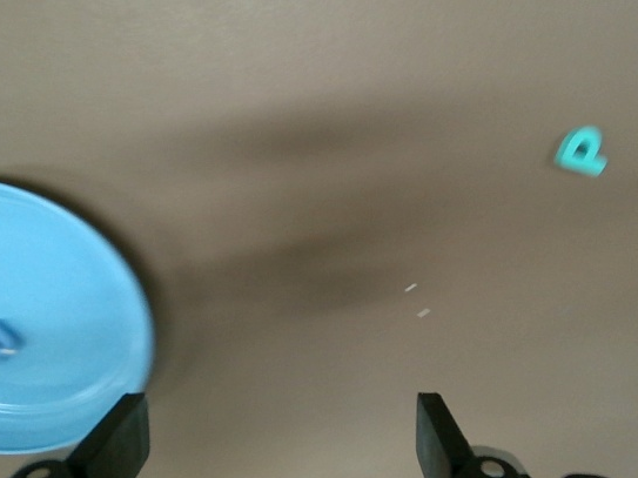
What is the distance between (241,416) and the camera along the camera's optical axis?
0.351 metres

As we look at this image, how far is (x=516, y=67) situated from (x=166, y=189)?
0.227m

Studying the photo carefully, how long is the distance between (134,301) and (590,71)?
12.50 inches

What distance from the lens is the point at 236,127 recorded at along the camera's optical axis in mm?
272

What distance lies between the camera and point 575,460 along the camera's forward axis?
40.2 centimetres

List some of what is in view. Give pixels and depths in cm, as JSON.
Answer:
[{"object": "blue plate", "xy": [52, 284], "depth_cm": 29.1}]

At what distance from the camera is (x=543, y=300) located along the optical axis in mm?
338

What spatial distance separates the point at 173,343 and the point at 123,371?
0.119ft

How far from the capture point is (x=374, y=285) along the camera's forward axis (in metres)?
0.320

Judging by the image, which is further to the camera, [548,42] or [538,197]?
[538,197]

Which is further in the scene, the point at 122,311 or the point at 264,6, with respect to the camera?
the point at 122,311

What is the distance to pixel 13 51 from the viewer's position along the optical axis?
0.246m

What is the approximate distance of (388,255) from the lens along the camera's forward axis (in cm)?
31.3

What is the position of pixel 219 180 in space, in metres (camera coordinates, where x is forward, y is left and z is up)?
(0.283, 0.062, 0.037)

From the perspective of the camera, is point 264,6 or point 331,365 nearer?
point 264,6

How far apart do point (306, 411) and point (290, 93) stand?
0.237 meters

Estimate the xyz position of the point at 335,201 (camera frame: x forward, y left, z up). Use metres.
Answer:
(0.295, -0.011, 0.024)

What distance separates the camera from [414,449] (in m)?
0.379
